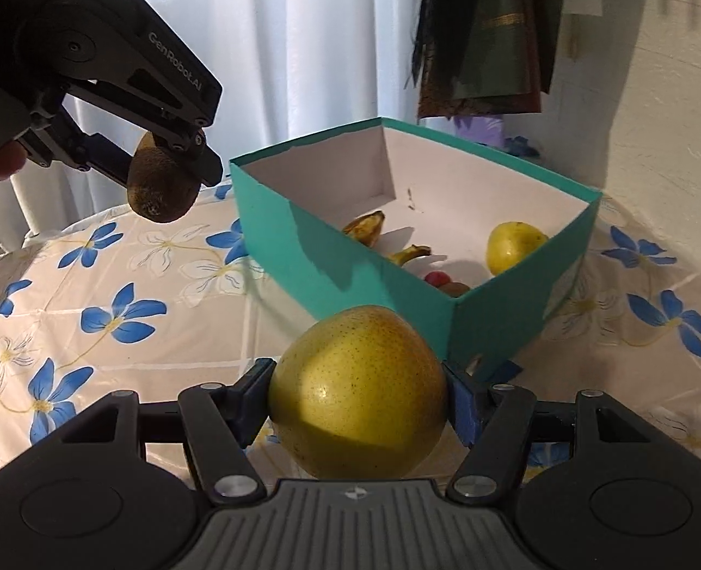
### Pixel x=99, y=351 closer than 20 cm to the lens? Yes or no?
No

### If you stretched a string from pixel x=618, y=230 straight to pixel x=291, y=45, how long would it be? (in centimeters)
53.5 cm

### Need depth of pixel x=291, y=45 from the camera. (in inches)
21.2 in

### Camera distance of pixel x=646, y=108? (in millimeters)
381 mm

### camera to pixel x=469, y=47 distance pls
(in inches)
14.9 in

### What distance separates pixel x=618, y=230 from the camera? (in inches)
17.0 in

